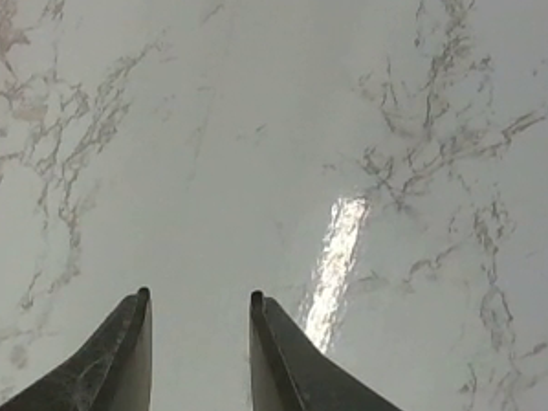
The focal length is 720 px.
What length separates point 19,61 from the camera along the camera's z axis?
15.44 inches

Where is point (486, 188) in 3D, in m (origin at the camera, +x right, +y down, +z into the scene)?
(0.081, -0.007, 0.282)

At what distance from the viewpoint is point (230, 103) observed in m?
0.332

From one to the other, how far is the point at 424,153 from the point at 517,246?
1.99 inches

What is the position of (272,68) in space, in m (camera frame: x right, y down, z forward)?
(-0.001, -0.061, 0.324)

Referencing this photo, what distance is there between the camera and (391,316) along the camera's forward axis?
295mm

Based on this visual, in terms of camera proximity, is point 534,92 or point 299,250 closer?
point 534,92

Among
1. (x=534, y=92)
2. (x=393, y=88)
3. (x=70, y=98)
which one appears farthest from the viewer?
(x=70, y=98)

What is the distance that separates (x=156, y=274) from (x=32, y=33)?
0.514ft

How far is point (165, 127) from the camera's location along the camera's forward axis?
0.347 metres

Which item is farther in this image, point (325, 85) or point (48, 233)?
point (48, 233)

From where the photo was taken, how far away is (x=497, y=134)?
0.923 ft

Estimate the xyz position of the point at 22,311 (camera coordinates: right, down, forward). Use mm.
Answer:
(-138, 58, 383)

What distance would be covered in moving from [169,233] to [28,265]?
0.312ft

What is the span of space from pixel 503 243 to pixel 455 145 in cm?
4.2

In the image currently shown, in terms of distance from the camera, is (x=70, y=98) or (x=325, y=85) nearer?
(x=325, y=85)

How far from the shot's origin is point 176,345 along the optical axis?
339 millimetres

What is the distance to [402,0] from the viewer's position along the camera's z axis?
0.984 ft

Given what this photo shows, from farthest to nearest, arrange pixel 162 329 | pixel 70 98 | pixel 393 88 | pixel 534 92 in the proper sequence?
pixel 70 98 → pixel 162 329 → pixel 393 88 → pixel 534 92

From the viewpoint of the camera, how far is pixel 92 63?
36.9 centimetres

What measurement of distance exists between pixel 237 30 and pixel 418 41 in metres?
0.085

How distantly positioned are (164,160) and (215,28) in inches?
2.65

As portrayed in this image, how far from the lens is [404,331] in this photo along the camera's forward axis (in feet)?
0.961
